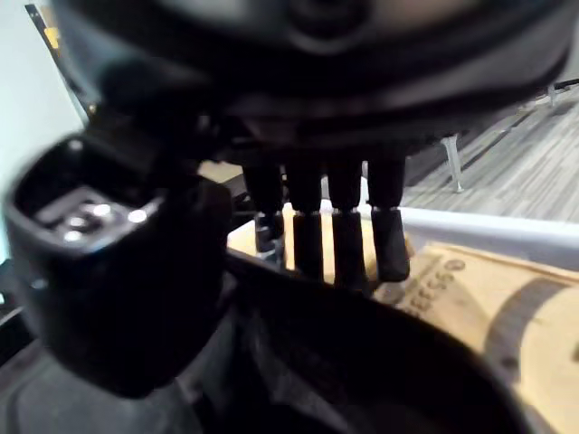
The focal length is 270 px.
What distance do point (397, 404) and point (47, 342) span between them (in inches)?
2.85

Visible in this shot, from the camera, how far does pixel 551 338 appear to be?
90mm

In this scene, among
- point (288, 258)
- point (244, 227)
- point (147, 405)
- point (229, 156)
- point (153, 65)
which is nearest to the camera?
point (153, 65)

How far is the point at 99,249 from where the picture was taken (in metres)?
0.043

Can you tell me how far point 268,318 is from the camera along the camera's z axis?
78 millimetres

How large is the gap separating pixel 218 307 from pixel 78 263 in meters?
0.033

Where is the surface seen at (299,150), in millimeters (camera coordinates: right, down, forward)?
(1, -16, 63)

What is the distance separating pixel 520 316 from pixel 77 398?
168mm

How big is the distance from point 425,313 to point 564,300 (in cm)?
4.8

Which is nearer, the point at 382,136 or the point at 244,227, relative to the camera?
the point at 382,136

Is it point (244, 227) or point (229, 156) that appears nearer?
point (229, 156)

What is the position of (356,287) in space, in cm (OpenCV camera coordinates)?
(2.4, 2.5, 10.6)

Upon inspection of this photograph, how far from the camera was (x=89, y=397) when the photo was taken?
4.07 inches

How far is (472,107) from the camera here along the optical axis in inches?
2.10

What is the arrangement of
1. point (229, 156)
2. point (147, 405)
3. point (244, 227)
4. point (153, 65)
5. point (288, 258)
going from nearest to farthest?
point (153, 65) < point (229, 156) < point (147, 405) < point (288, 258) < point (244, 227)

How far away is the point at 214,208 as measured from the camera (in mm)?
60

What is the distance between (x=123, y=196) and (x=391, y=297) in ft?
0.332

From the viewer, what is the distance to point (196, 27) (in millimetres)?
43

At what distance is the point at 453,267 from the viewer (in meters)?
0.127

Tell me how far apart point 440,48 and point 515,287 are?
0.352 ft

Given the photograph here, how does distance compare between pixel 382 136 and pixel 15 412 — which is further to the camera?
pixel 15 412

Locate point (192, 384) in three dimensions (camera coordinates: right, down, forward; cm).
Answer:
(-3.2, 5.0, 8.6)

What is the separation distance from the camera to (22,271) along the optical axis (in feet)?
0.142
